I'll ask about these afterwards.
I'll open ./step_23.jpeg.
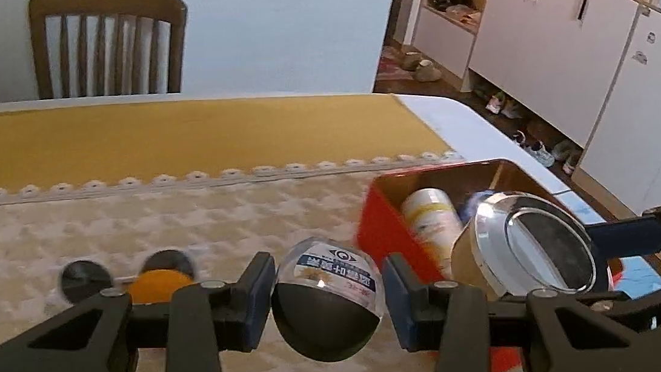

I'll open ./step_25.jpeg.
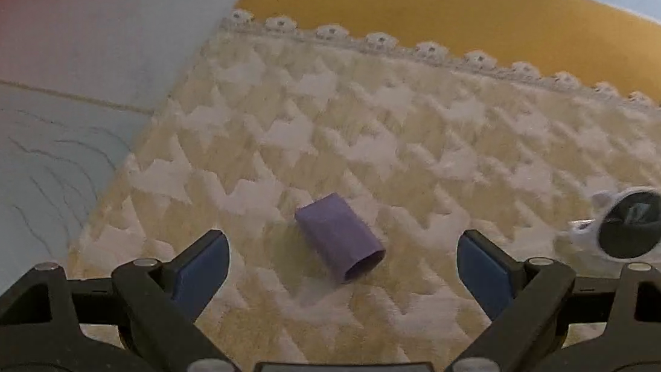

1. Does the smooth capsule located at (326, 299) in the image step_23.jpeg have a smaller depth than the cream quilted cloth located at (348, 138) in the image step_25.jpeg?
yes
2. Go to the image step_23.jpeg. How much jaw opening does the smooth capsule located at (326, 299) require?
1.4 inches
